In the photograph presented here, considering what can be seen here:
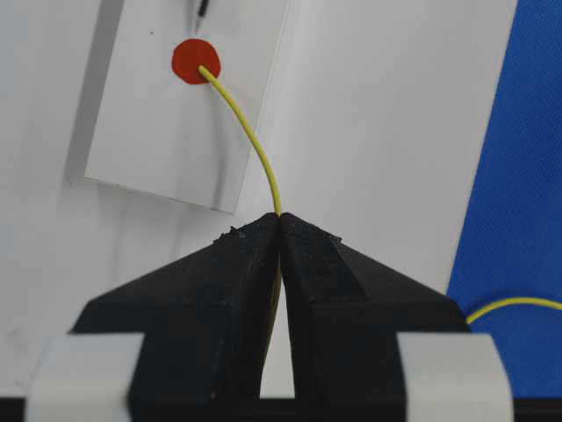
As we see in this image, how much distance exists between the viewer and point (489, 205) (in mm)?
232

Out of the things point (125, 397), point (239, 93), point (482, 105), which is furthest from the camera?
point (482, 105)

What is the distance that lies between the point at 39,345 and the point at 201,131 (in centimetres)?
10.7

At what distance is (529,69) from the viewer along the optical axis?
0.230 metres

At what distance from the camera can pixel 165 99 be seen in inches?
7.80

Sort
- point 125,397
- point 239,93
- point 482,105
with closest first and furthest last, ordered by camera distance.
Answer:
point 125,397 < point 239,93 < point 482,105

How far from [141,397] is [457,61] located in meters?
0.199

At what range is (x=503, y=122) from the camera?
23.0cm

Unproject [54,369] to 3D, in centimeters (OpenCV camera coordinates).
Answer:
(-2.5, 1.9, 6.5)

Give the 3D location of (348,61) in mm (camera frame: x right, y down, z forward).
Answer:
(30, -57, 219)

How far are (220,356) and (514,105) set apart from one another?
0.666 ft

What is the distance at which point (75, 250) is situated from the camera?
0.217 metres

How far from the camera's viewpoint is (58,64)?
0.696 ft

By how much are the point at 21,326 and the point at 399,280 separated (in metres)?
0.177

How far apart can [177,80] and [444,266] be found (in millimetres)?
128

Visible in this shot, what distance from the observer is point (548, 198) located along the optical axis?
0.233m

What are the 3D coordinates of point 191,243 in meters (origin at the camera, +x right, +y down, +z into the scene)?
(-0.031, 0.014, 0.219)

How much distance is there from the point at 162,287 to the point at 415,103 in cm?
16.4

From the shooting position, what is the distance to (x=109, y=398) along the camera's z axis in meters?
0.062

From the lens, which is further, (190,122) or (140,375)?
(190,122)

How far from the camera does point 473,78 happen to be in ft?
0.727

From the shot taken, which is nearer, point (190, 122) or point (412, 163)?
point (190, 122)
